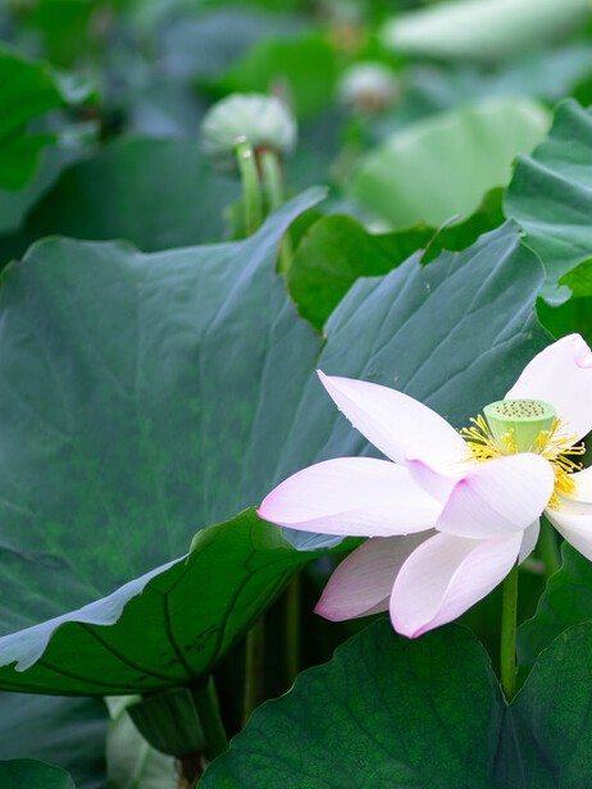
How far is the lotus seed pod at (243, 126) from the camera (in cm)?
205.9
